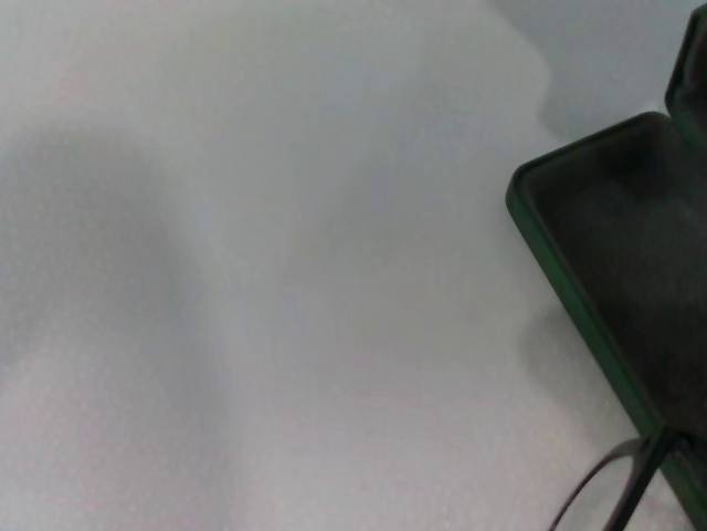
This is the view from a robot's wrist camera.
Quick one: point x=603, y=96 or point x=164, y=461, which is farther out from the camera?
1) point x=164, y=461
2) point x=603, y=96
2

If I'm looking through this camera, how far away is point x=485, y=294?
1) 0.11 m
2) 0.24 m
2

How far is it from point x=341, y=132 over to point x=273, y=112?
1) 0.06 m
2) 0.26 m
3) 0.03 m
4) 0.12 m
3

